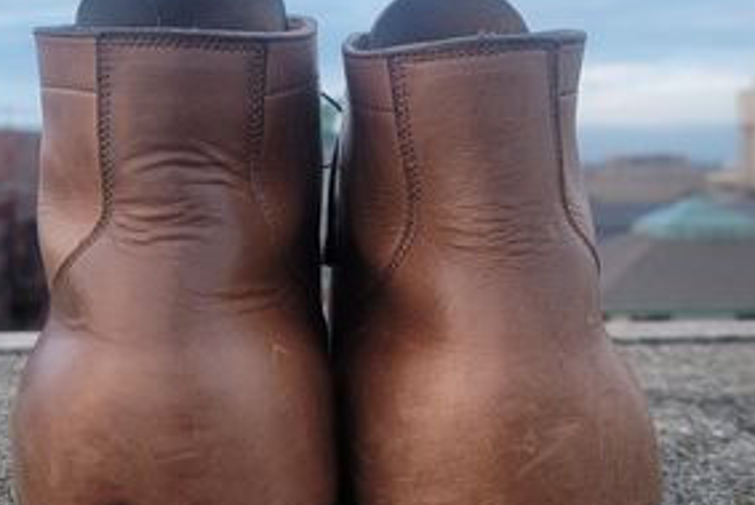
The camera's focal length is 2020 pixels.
> What would you say the width of the boot shaft @ [177, 169] is, in cm? Reply in plain English.
About 7.2 cm.
> In three-dimensional space, how far apart are the pair of brown leather boots @ [260, 391] and the boot shaft @ [177, 169], in cm? Reply in plain English.
Somewhere around 5.4 cm.
